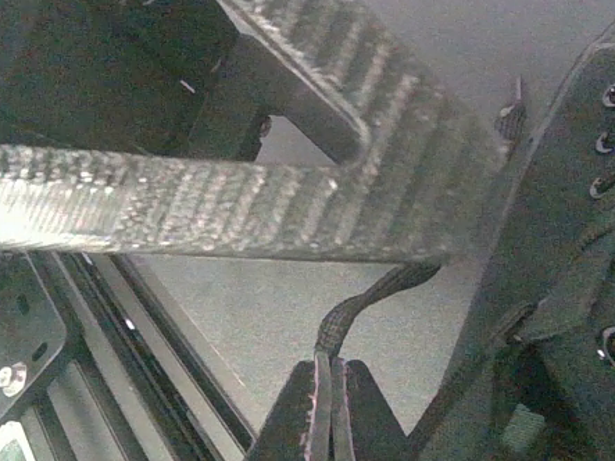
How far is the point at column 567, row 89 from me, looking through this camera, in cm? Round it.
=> 18cm.
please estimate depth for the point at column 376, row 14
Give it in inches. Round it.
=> 11in.
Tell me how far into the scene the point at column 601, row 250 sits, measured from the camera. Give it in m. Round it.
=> 0.12m.
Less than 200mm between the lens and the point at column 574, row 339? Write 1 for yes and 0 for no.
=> 1
